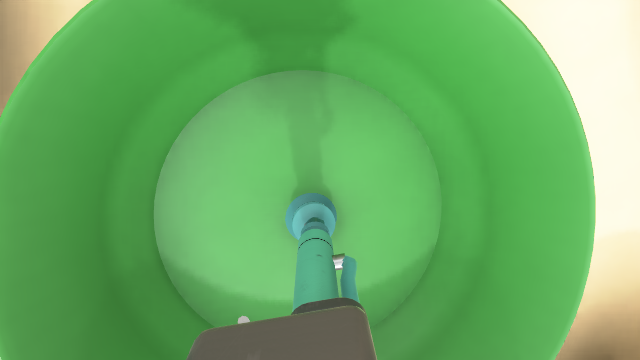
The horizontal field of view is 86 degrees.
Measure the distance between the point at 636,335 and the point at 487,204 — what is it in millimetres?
202

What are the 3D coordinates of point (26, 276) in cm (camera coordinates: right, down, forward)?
(-12.0, 3.9, 13.9)

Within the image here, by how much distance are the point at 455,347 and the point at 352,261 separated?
109mm

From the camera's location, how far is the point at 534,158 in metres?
0.173

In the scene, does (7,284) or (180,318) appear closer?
(7,284)

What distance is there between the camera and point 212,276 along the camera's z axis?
0.700 ft

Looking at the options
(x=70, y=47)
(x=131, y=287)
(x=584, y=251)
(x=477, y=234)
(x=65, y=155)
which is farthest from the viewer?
(x=477, y=234)

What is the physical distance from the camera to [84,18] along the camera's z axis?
0.378ft

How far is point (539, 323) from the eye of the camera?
0.179 meters

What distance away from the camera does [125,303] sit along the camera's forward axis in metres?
0.185

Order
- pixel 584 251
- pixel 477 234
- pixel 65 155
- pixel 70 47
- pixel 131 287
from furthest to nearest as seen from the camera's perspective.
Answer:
pixel 477 234 > pixel 131 287 > pixel 584 251 > pixel 65 155 > pixel 70 47

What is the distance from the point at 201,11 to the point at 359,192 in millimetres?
132

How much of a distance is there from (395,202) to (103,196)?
166 millimetres

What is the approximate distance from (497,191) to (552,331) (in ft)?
0.249

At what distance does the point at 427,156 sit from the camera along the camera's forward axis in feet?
0.725

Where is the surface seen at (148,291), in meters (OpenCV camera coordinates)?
(-0.099, 0.064, 0.197)

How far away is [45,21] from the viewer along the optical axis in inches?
7.77

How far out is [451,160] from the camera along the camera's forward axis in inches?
8.43

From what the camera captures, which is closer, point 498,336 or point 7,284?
point 7,284

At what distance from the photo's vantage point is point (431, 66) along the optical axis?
181mm

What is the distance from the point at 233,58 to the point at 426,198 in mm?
146

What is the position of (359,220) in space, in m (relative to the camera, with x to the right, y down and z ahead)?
(0.026, 0.026, 0.222)
